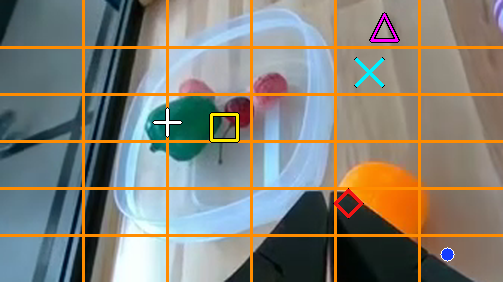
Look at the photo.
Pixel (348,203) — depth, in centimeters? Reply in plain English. The distance from the camera to pixel (348,203) is 9.7 centimeters.
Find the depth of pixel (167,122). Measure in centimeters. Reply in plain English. The camera is separated from pixel (167,122) by 35.6 centimeters.
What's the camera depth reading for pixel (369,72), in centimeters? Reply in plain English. Seen from the camera, pixel (369,72) lies at a depth of 33.8 centimeters.
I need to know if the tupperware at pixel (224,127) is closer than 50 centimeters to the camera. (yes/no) Yes
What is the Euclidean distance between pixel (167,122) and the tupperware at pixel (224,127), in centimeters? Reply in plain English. A string stretched from pixel (167,122) to the tupperware at pixel (224,127) would measure 5.5 centimeters.
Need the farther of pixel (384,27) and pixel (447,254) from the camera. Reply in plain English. For pixel (384,27) versus pixel (447,254), the deeper object is pixel (384,27).
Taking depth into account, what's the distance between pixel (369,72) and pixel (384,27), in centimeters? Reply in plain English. The distance from pixel (369,72) to pixel (384,27) is 3.9 centimeters.
